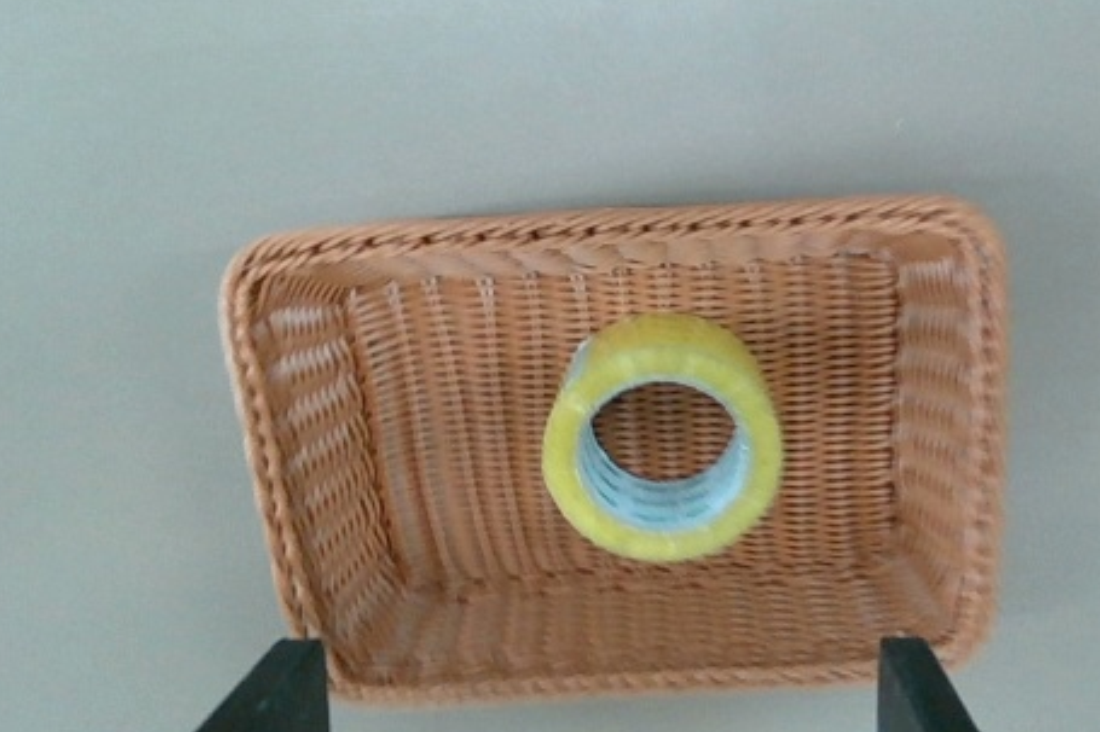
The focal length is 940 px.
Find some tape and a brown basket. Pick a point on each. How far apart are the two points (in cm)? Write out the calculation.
Tape: pixel (639, 518), depth ≈ 44.7 cm
Brown basket: pixel (397, 349), depth ≈ 47.0 cm
Gap across the image ≈ 14.6 cm
Depth gap = 47.0 - 44.7 = 2.3 cm
Total distance = √(gap across the image² + depth gap²) = √(14.6² + 2.3²) = 14.8 cm
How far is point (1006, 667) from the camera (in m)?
0.53
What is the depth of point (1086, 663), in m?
0.53
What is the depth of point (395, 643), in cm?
48.2
